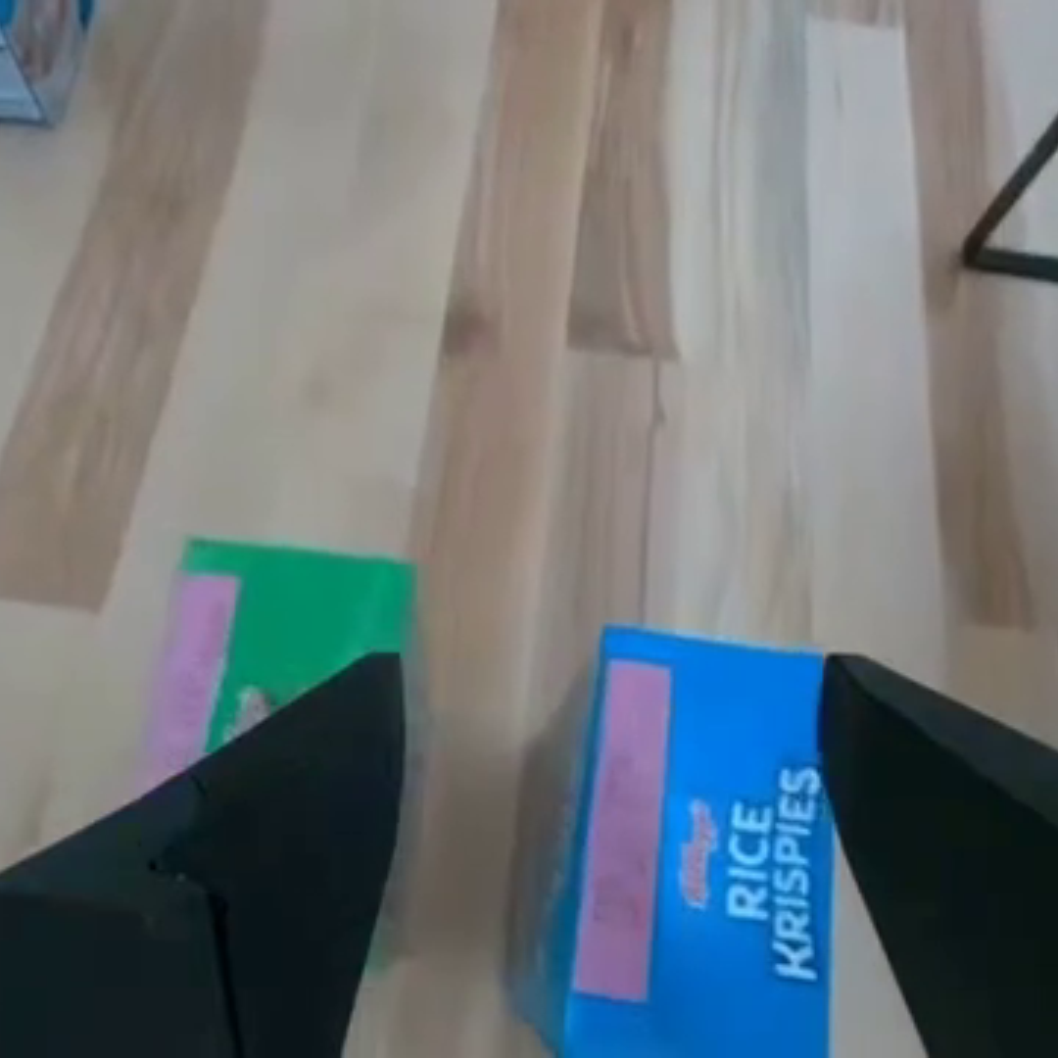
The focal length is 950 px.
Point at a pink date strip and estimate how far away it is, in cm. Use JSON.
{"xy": [639, 686], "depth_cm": 16.5}
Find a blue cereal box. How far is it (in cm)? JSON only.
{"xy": [671, 915], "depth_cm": 15.1}
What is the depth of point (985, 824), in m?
0.07
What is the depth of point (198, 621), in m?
0.16
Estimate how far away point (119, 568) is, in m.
0.29
